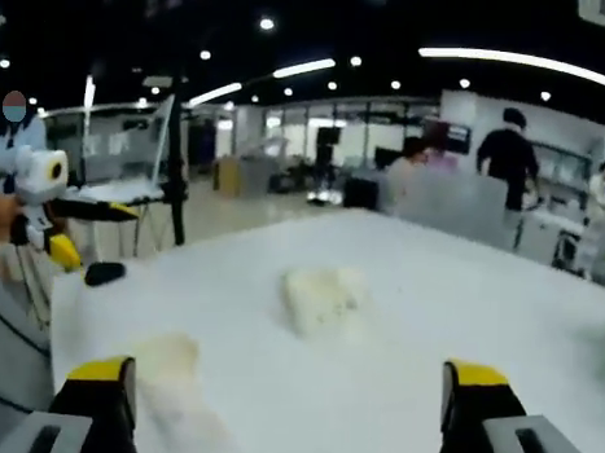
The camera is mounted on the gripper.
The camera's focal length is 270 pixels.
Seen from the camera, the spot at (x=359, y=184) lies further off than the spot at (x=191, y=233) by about 1.39 m.
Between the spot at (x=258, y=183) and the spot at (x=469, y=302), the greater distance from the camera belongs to the spot at (x=258, y=183).
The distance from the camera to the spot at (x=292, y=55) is 4.11 m.
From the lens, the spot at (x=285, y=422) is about 0.23 m away.
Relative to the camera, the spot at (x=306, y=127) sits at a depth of 5.62 m.
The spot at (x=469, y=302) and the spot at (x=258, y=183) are 5.28 m apart.
